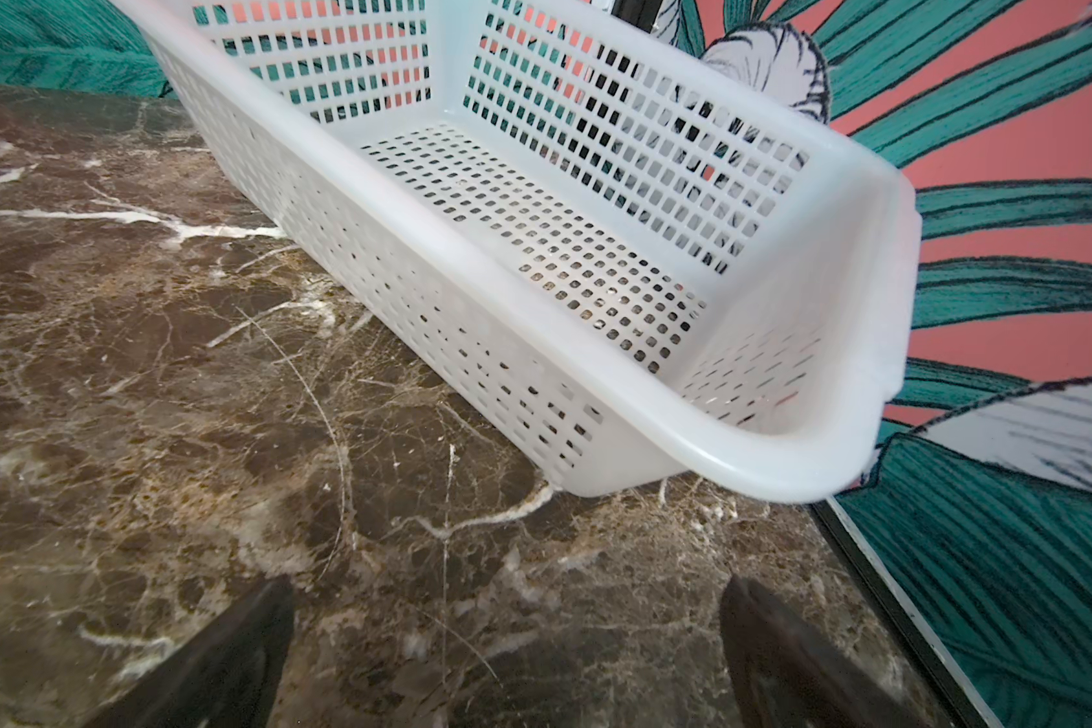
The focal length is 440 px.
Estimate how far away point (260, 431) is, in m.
0.181
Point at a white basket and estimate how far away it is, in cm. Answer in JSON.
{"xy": [636, 252], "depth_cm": 31.7}
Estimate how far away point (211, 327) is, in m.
0.207
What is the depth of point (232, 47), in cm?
23.3
